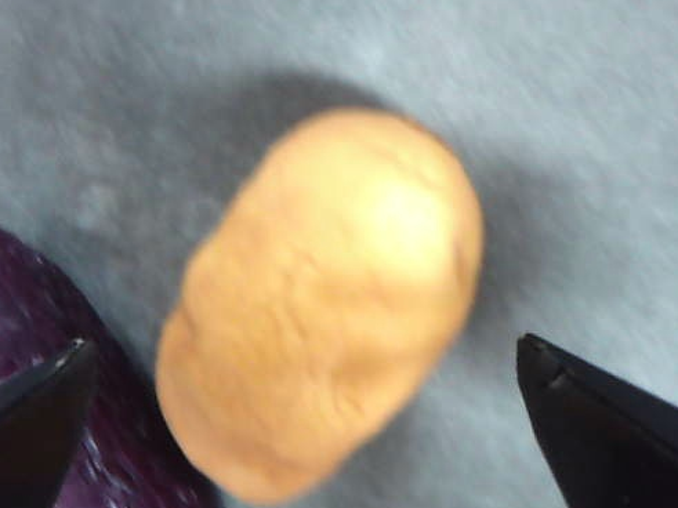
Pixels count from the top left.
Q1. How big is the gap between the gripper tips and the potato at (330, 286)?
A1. Around 17 millimeters to the potato at (330, 286).

